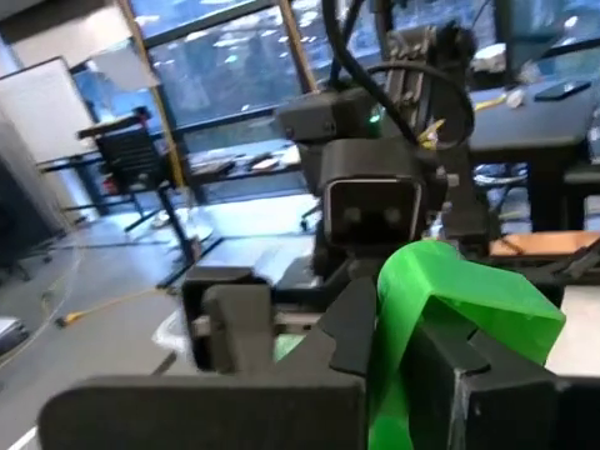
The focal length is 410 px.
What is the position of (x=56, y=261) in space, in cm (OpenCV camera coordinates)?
(-238.2, 36.6, 421.3)

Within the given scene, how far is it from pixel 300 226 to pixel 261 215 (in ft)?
1.945

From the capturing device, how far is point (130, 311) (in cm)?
283.1

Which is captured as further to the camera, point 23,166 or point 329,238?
point 23,166

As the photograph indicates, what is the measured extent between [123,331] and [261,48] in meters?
2.485

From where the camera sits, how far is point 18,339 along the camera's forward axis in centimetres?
288.5

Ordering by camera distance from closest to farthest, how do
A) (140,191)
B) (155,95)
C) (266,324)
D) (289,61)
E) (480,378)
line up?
(480,378) < (266,324) < (140,191) < (289,61) < (155,95)

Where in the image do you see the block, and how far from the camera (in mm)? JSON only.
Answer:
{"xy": [468, 300], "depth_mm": 78}

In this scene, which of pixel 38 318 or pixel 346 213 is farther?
pixel 38 318

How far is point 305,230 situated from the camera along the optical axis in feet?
10.678

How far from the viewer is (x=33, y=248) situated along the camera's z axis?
4371mm

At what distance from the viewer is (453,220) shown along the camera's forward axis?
0.596 m

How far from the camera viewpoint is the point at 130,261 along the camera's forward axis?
3.674 meters

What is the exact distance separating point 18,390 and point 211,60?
286.0 cm

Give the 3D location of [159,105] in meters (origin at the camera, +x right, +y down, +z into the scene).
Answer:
(-1.334, -1.144, 4.029)

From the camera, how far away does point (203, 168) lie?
8.325 ft

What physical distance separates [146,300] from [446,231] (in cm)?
269.2

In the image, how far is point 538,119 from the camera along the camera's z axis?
0.917m
